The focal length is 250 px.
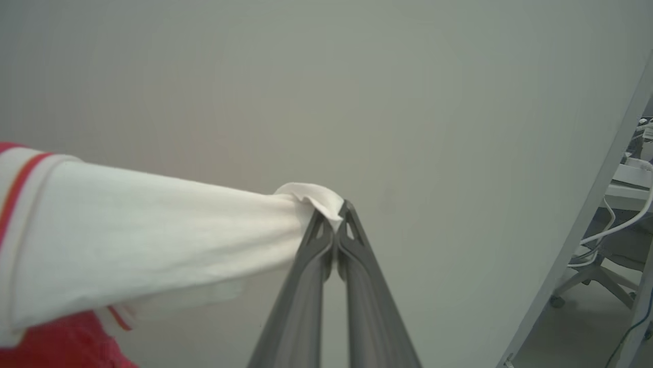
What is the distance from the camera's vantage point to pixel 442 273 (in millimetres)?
354

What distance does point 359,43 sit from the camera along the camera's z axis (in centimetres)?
28.4

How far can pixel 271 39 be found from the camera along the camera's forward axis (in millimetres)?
283

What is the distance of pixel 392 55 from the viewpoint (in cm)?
28.4

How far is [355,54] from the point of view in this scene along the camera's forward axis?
284 millimetres

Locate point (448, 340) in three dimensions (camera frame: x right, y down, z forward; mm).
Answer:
(184, 235, 367)

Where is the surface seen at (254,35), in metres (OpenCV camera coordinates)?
(-0.080, -0.168, 0.282)

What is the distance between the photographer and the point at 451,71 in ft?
0.939

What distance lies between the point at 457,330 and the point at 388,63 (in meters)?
0.387

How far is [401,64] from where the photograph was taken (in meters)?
0.285

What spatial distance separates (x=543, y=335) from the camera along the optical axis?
41.30 inches

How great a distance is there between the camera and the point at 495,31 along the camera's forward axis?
276 millimetres

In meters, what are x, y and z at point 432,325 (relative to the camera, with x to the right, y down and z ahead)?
(0.158, 0.210, 0.365)
